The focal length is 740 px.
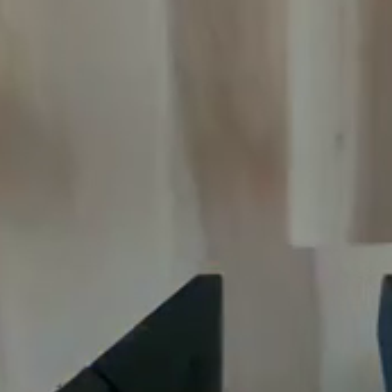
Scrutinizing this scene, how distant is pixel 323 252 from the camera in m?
0.278

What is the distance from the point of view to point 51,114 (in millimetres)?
264

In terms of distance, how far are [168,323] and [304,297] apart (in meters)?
0.198

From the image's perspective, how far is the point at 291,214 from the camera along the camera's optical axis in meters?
0.275

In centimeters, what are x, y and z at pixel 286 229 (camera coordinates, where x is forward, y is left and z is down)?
(27.6, -3.4, 1.3)

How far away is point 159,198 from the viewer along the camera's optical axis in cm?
27.1

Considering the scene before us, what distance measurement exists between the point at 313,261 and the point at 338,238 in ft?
0.042

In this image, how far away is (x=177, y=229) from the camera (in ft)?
0.896

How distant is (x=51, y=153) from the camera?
266mm

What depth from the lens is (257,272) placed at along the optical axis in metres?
0.278

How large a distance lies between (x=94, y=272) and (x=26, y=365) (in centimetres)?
4.3

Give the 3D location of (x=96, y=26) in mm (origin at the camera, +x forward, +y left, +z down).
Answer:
(260, 35, -60)

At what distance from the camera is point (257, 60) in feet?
0.871

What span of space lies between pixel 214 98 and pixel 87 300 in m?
0.088

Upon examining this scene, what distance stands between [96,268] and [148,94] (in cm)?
6.7

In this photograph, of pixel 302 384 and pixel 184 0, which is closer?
pixel 184 0

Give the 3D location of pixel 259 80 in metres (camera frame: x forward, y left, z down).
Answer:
(0.267, -0.023, -0.042)

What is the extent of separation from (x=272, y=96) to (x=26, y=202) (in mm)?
97

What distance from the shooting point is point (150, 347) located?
0.264ft
